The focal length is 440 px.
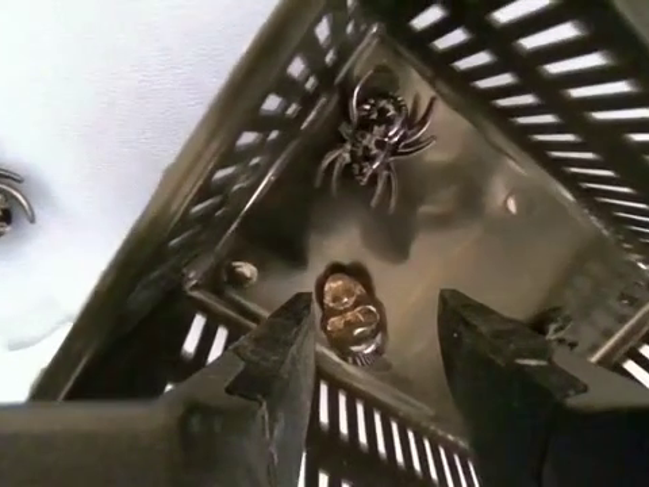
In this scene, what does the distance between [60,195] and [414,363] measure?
109mm

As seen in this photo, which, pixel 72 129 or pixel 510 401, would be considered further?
pixel 72 129

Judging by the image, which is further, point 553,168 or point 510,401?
point 553,168

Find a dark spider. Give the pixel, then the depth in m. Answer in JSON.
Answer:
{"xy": [376, 130], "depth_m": 0.109}

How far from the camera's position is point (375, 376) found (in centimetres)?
13.5

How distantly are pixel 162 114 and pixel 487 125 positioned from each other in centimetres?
8.1

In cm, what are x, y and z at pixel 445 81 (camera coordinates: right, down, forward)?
(2.9, -3.9, 10.6)

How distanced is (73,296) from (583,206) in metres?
0.143

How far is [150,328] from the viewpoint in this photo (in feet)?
0.321

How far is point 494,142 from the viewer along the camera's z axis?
11.4 cm

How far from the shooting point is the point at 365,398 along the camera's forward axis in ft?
0.443

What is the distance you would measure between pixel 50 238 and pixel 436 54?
106 mm

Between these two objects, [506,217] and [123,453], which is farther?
[506,217]

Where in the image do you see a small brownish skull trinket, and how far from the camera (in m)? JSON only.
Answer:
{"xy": [349, 318], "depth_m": 0.126}

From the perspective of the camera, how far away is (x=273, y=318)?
0.089 metres

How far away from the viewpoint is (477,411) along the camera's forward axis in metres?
0.084

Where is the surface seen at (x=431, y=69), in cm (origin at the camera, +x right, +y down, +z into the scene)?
(2.6, -4.2, 10.5)

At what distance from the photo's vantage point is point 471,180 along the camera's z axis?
11.7cm

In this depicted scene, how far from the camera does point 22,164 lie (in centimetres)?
10.8
